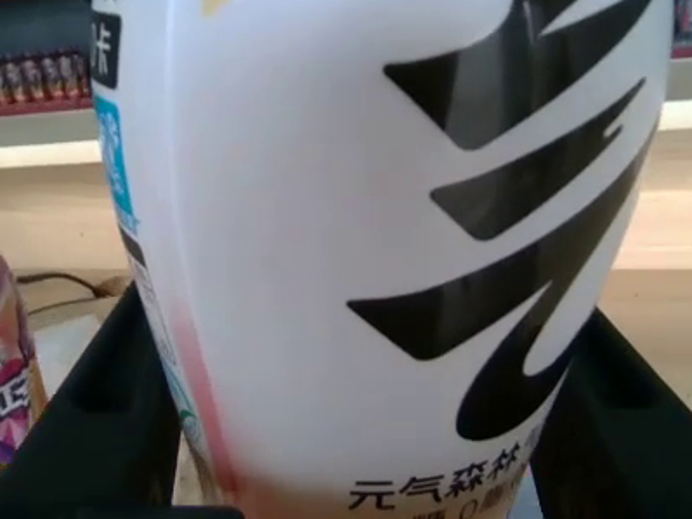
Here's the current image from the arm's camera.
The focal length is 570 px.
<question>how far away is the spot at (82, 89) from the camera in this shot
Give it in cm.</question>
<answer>183.0cm.</answer>
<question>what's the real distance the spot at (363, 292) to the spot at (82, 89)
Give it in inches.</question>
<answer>81.2in.</answer>
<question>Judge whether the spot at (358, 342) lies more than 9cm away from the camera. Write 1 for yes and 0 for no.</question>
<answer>0</answer>
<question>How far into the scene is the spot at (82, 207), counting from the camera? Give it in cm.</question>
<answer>57.0cm.</answer>
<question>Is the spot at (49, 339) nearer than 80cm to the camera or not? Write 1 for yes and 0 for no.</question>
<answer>1</answer>
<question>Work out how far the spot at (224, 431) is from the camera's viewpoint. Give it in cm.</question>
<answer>7.3cm.</answer>
